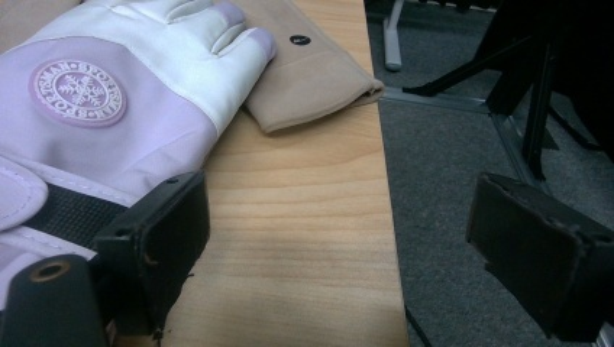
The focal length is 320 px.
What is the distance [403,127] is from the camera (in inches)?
40.11

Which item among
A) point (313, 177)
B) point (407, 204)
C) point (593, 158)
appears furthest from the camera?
point (593, 158)

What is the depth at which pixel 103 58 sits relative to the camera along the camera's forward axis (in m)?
0.13

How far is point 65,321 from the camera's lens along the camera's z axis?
4.5cm

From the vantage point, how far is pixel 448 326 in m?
0.63

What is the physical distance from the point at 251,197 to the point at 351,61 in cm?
11.8

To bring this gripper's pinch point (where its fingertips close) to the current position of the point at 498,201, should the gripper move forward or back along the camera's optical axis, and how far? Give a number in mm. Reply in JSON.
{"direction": "back", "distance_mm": 34}

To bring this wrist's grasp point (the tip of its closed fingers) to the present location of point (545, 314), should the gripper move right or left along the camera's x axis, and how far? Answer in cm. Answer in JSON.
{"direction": "right", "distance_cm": 4.2}

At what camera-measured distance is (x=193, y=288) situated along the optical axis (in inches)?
4.42

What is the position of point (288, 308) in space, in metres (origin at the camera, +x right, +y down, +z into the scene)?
(-0.006, 0.048, 0.111)

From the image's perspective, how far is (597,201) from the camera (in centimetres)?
86.6

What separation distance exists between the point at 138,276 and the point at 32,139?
7.9 cm

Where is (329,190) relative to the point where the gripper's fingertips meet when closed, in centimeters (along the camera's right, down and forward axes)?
(0.2, 0.2, 3.7)

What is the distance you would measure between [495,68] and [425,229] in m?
0.70

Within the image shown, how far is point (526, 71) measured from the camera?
0.96 metres

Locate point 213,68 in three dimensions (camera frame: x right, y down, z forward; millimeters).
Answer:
(-45, -51, 152)

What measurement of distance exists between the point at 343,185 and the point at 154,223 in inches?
3.96

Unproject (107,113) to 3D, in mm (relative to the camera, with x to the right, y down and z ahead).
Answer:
(-76, -23, 120)

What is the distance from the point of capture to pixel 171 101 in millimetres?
134

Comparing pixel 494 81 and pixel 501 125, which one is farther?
pixel 494 81

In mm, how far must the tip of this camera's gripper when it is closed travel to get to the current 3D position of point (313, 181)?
40

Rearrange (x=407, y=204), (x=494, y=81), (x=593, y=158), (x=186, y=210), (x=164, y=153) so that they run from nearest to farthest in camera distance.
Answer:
(x=186, y=210) < (x=164, y=153) < (x=407, y=204) < (x=593, y=158) < (x=494, y=81)

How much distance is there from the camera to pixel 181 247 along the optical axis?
0.247ft

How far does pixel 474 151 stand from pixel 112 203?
41.95 inches

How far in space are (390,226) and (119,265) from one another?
108mm

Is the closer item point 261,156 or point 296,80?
point 261,156

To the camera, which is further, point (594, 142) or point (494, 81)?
point (494, 81)
